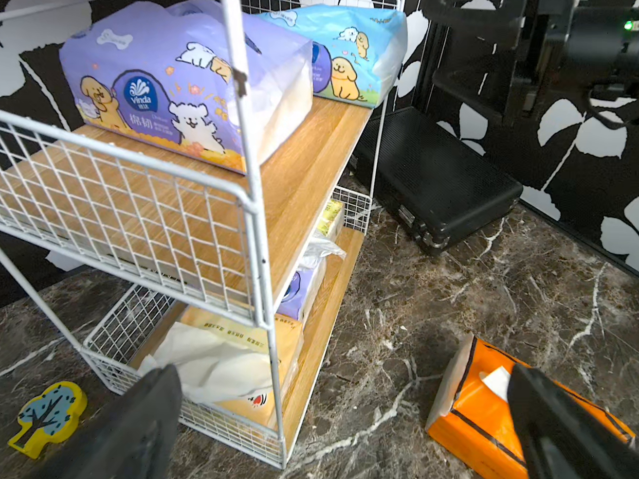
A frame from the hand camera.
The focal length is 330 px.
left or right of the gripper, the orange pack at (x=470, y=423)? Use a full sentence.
With respect to the fingers, the orange pack at (x=470, y=423) is located on the right.
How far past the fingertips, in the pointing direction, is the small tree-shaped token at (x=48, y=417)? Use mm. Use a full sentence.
The approach-axis offset between the TCP and the small tree-shaped token at (x=48, y=417) is 123 mm.
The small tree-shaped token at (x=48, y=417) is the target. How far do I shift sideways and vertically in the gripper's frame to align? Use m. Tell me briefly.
You'd move 0.280 m left and 0.221 m down.
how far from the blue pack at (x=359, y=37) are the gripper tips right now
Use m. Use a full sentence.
From the fingertips, the distance to the blue pack at (x=359, y=37) comes to 0.254 m.
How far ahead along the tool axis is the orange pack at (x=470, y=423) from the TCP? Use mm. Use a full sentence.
To be level with the orange pack at (x=470, y=423), the gripper must still advance 114 mm.
